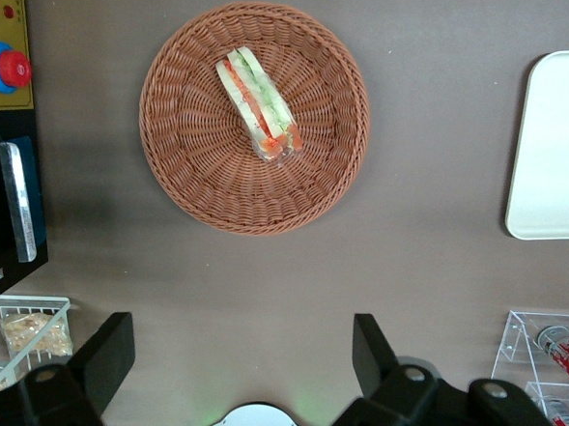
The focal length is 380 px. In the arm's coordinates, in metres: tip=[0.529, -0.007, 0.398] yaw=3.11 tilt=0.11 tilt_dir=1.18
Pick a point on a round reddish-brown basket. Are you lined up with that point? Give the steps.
Round reddish-brown basket: pixel (185, 156)
Spot straight below the gripper: (274, 164)
Offset right in the image ≈ -0.124 m
Offset up in the image ≈ 0.012 m
Image right, in the arm's axes = (cos(yaw), sin(yaw)) = (cos(3.11), sin(3.11)) = (-1.000, 0.032)
Image up, in the arm's axes = (-sin(yaw), cos(yaw)) = (-0.032, -1.000)
Move = offset right × image right + offset up × image up = -0.124 × (-1.000, 0.032) + 0.012 × (-0.032, -1.000) = (0.124, -0.016) m
Goal = tip + move = (0.529, -0.007) + (0.124, -0.016) = (0.653, -0.023) m
Distance to move = √(0.124² + (-0.016)²) = 0.125 m
Lined up (within 0.02 m)? 0.125 ≥ 0.02, so no
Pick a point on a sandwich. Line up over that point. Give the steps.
Sandwich: pixel (257, 106)
Spot straight below the gripper: (274, 164)
Offset right in the image ≈ -0.016 m
Offset up in the image ≈ 0.082 m
Image right, in the arm's axes = (cos(yaw), sin(yaw)) = (cos(3.11), sin(3.11)) = (-1.000, 0.032)
Image up, in the arm's axes = (-sin(yaw), cos(yaw)) = (-0.032, -1.000)
Move = offset right × image right + offset up × image up = -0.016 × (-1.000, 0.032) + 0.082 × (-0.032, -1.000) = (0.013, -0.083) m
Goal = tip + move = (0.529, -0.007) + (0.013, -0.083) = (0.542, -0.090) m
Distance to move = √(0.013² + (-0.083)²) = 0.084 m
Lined up before the move (within 0.02 m)? 0.084 ≥ 0.02, so no
